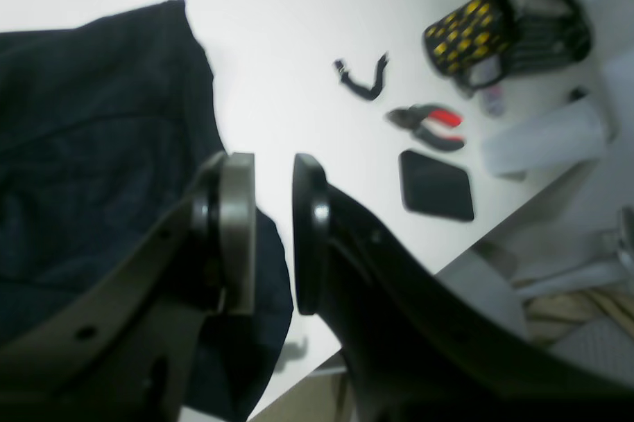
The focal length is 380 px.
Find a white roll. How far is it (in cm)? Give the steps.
Position in the image: (545, 143)
Opposite edges: (536, 117), (555, 164)
Apparent size = √((555 - 536)² + (164 - 117)²) = 51 px
Real size ≈ 7.5 cm
Depth = focal length · real size / apparent size = 380 · 7.5 / 51 = 55.9 cm
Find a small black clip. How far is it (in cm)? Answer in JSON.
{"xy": [365, 91], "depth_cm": 46.0}
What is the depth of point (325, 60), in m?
0.436
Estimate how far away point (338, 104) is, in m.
0.434
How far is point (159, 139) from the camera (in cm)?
29.7
